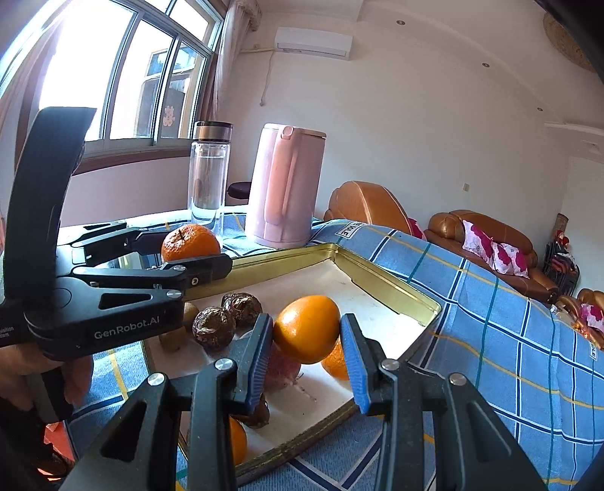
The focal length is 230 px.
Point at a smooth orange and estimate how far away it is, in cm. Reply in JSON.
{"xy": [307, 328], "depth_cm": 11.1}
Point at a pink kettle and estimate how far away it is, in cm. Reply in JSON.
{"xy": [290, 152], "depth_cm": 31.1}
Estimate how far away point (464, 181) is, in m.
2.193
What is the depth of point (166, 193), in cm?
145.1
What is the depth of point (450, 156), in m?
2.102
